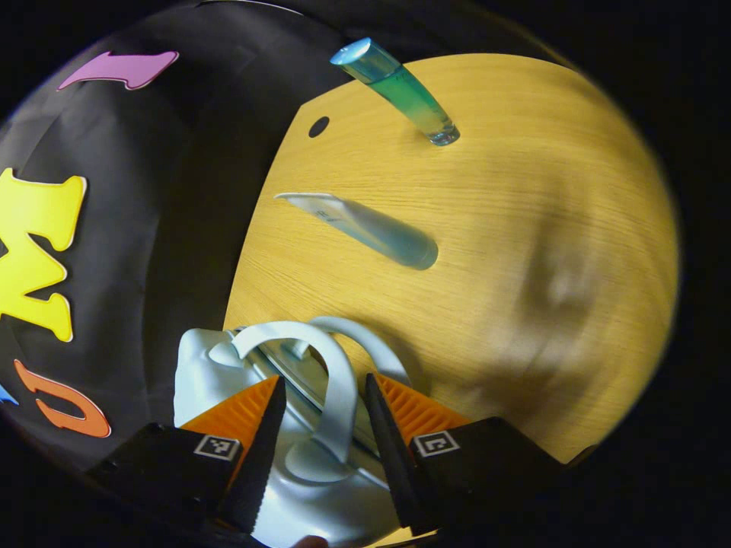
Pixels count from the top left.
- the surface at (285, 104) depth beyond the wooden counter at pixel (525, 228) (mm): 227
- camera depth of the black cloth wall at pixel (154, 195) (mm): 258
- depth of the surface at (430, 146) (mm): 189
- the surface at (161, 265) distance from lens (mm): 296
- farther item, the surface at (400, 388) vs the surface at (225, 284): surface at (225, 284)
